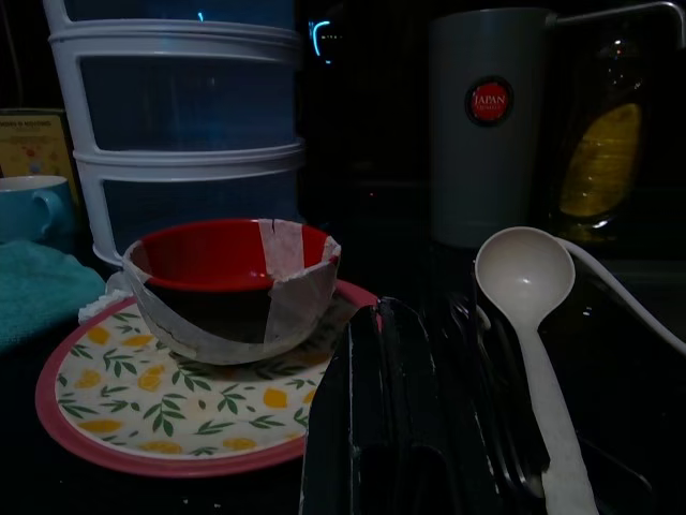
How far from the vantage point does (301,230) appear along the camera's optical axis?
12.12 inches

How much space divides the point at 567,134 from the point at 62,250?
0.58m

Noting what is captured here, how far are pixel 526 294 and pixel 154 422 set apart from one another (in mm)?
261

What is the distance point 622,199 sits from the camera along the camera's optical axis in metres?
0.52

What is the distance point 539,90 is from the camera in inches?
16.93

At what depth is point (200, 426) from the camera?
21.1 cm

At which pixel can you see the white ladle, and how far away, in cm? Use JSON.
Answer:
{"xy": [527, 281], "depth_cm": 33.1}

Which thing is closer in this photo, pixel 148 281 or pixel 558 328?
pixel 148 281

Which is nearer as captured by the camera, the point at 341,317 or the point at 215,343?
the point at 215,343

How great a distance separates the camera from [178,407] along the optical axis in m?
0.22

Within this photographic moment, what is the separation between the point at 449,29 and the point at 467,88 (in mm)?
59

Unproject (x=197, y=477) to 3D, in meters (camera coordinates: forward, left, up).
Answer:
(0.178, 0.060, -0.093)

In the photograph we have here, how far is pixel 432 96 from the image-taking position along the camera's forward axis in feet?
1.53

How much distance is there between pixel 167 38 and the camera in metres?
0.33

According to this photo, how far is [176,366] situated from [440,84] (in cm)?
36.7

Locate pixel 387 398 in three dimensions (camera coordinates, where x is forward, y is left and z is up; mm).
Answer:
(71, -7, -24)

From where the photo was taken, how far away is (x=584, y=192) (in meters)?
0.53
